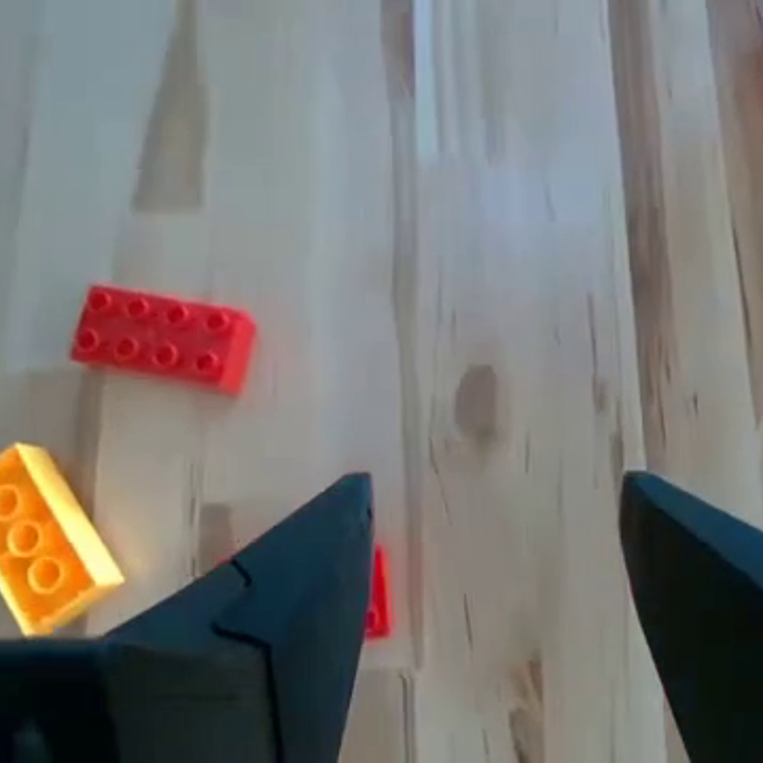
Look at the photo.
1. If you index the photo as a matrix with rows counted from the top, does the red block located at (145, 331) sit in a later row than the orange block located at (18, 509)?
no
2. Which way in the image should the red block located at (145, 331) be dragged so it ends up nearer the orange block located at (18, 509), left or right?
left
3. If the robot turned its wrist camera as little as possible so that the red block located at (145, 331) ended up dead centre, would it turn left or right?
left
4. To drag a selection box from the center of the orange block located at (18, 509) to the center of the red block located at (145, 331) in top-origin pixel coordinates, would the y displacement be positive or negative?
negative
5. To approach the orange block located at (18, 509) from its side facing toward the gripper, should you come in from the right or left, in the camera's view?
right
